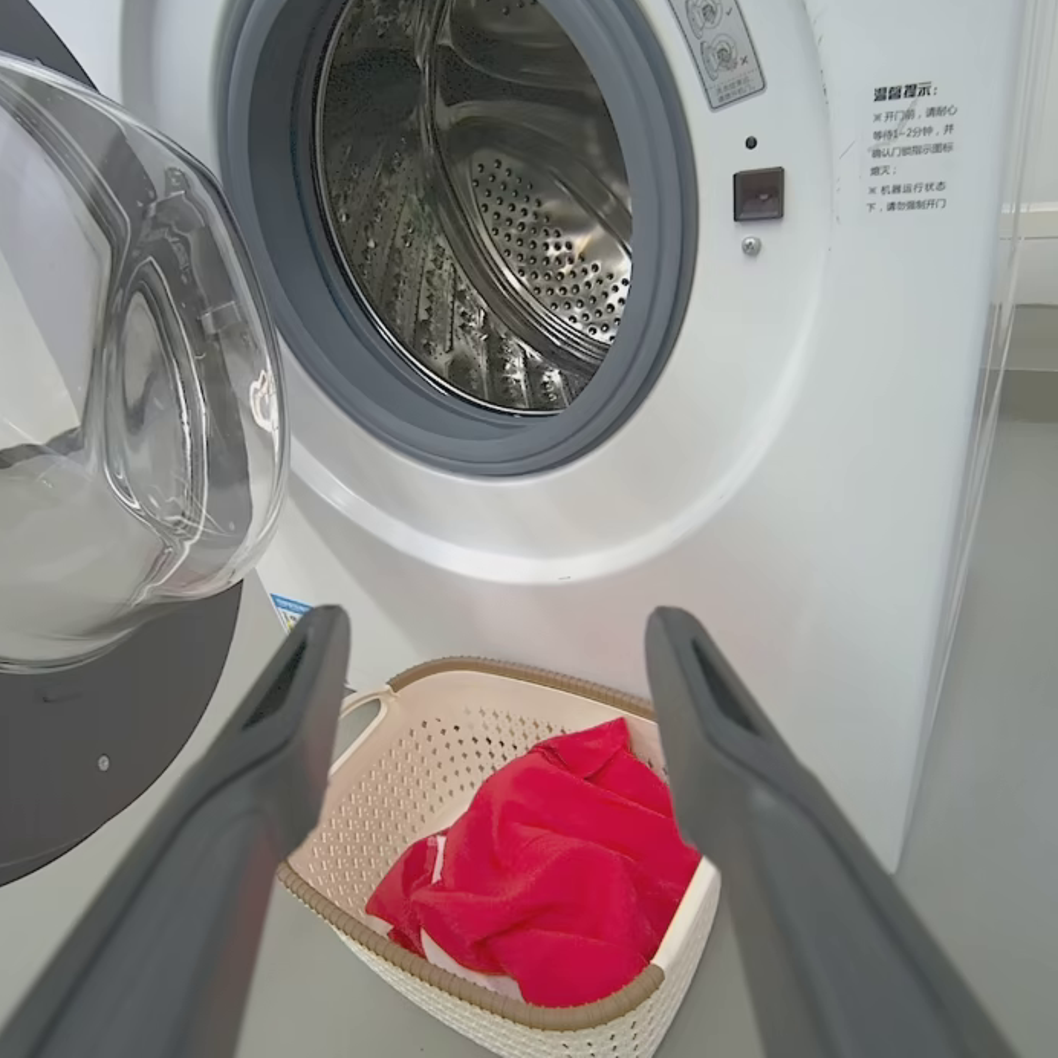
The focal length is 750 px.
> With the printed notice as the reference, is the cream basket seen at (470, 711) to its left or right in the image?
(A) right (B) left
B
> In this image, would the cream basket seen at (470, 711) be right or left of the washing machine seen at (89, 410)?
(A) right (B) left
A
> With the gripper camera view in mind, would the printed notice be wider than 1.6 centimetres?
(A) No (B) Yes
B
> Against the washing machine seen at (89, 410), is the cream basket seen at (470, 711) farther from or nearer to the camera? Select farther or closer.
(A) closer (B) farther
B
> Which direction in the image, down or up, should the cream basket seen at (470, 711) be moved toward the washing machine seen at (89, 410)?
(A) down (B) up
B
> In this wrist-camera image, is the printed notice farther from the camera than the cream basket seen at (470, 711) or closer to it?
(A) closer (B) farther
A
